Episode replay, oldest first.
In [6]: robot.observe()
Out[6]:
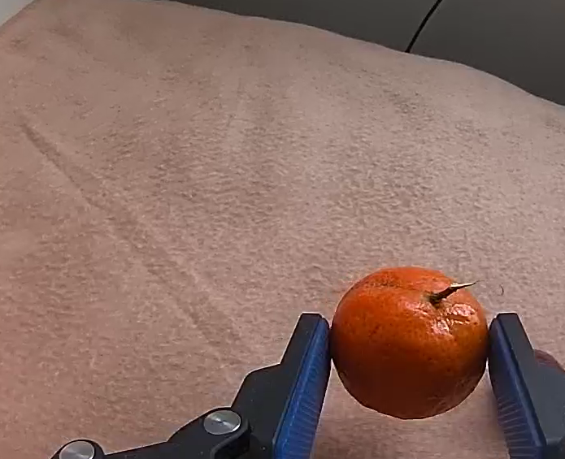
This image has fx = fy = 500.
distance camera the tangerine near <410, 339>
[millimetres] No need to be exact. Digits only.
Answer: 106
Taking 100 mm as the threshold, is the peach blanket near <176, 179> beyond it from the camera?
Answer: Yes.
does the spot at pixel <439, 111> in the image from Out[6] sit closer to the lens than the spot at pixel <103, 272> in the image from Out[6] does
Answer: No.
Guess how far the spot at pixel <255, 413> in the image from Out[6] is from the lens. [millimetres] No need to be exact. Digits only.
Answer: 87
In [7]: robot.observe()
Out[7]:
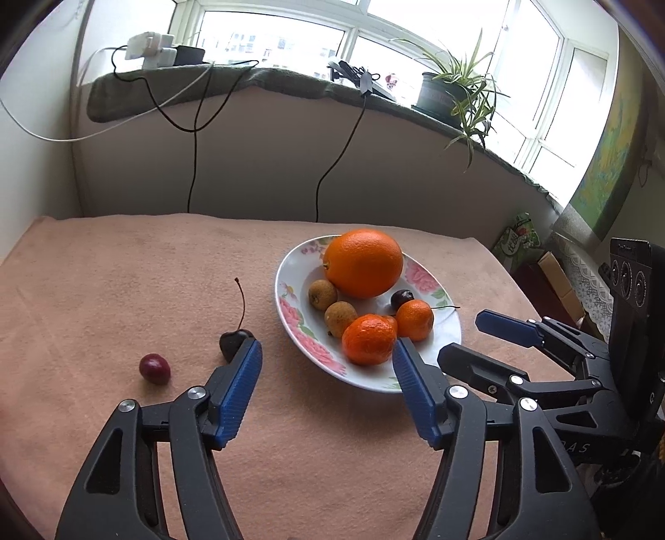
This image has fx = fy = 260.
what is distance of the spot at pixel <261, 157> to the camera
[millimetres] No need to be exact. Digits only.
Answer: 381
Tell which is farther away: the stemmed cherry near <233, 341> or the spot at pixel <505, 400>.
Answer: stemmed cherry near <233, 341>
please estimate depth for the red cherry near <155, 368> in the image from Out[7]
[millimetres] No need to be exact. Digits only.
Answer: 135
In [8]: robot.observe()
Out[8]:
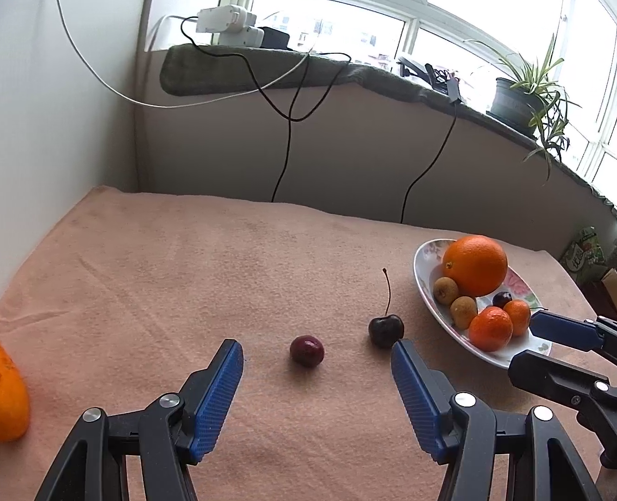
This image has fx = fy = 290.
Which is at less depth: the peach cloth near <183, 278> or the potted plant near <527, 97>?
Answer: peach cloth
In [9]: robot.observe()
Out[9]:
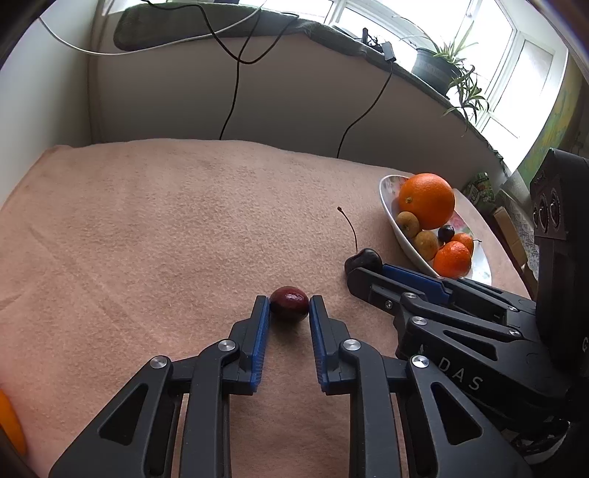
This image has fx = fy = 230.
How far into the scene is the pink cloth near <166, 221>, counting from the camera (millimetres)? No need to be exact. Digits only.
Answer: 146
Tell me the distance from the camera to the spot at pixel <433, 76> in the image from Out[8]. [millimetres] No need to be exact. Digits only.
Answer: 471
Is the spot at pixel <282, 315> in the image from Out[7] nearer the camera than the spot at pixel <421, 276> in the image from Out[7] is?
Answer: Yes.
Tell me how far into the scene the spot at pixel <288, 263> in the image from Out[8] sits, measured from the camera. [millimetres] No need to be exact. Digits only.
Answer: 266
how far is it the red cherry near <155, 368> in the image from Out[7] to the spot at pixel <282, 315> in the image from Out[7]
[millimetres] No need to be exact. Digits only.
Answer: 100
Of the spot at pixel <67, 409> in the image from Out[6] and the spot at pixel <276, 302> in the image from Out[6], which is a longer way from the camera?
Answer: spot at pixel <276, 302> in the image from Out[6]
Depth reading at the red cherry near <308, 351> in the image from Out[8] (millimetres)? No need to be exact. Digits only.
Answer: 180
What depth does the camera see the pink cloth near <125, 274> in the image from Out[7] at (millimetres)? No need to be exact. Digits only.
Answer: 193
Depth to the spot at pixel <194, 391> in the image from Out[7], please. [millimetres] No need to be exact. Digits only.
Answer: 74
